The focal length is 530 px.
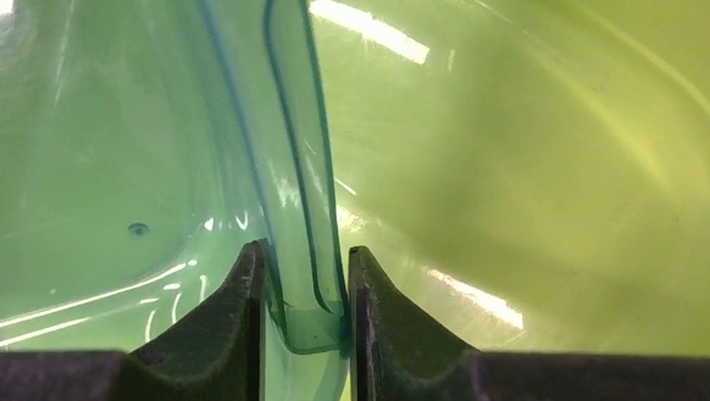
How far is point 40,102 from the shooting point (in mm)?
178

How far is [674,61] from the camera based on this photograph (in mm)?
135

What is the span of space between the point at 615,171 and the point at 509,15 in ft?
0.166

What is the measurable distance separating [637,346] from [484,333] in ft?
0.136

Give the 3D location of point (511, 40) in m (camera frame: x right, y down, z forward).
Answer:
(0.042, -0.044, 0.147)

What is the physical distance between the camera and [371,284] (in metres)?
0.110

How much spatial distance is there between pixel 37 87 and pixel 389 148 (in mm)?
125

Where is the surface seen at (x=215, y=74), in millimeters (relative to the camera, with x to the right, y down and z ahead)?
(-45, -40, 167)

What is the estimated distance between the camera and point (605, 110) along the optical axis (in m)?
0.143

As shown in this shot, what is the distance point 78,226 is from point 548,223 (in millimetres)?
156

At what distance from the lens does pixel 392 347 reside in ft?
0.260

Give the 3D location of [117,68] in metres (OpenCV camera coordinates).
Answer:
(-0.080, -0.044, 0.172)

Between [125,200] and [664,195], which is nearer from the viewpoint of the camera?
[664,195]

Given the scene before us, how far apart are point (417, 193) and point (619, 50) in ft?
0.216

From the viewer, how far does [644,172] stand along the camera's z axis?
0.143m

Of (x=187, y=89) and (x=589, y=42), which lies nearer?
(x=589, y=42)

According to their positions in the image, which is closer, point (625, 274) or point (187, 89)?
point (625, 274)

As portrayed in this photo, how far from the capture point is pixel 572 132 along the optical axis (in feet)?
0.483

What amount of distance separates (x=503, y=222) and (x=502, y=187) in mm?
11

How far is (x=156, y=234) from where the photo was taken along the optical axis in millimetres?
181

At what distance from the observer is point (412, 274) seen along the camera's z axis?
172 millimetres
